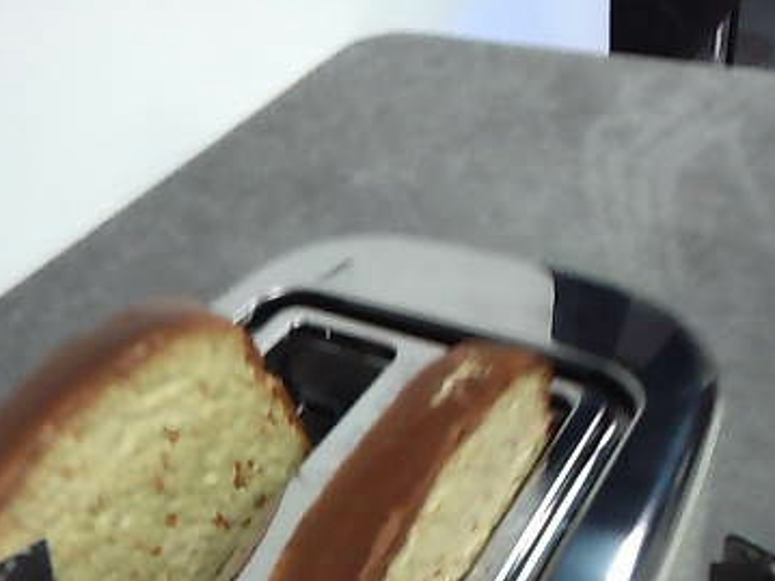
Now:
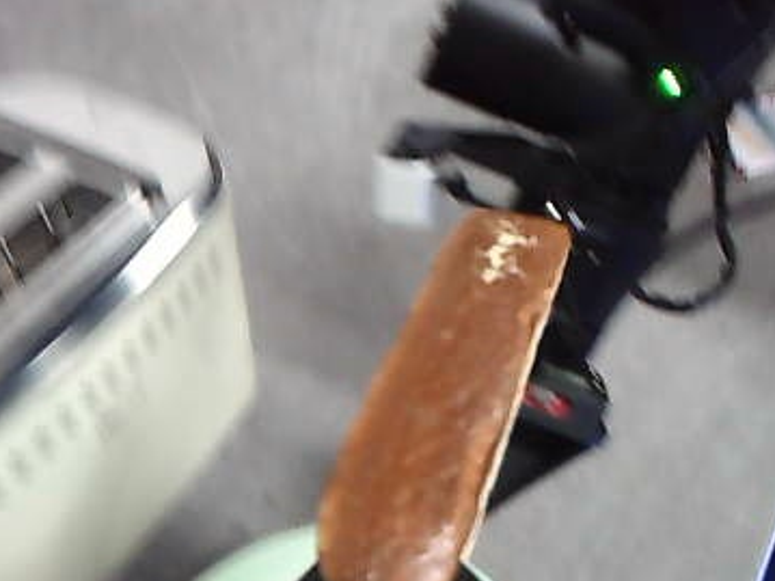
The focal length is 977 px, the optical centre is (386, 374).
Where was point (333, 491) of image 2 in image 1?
moved
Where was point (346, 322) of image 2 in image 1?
hidden
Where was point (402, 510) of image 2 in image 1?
moved
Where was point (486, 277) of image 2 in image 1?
moved
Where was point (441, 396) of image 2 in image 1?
moved
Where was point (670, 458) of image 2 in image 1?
out of view
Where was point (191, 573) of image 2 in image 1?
out of view
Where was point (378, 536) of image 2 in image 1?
moved
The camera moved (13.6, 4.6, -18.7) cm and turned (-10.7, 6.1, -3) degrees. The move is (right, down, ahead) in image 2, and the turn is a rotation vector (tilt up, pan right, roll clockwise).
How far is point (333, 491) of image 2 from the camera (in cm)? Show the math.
Same point in image 1: it moved, so can't triangulate
Estimated depth ≈ 11.2 cm
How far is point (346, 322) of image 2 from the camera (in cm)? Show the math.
Same point in image 1: hidden, so can't triangulate
Estimated depth ≈ 63.2 cm
